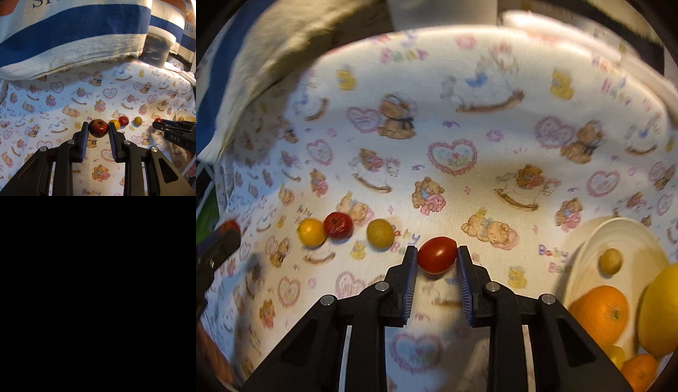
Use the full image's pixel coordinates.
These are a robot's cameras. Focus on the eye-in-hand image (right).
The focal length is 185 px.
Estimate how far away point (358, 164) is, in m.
0.16
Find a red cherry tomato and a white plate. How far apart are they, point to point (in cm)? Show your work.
Red cherry tomato: pixel (437, 255), depth ≈ 11.3 cm
White plate: pixel (587, 256), depth ≈ 11.0 cm
Difference across the image ≈ 12.5 cm
Depth difference = 11.3 - 11.0 = 0.3 cm
Distance = sqrt(difference across the image^2 + depth difference^2) = sqrt(12.5^2 + 0.3^2) = 12.5 cm
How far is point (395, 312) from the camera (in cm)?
6.6
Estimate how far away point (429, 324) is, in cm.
10.8
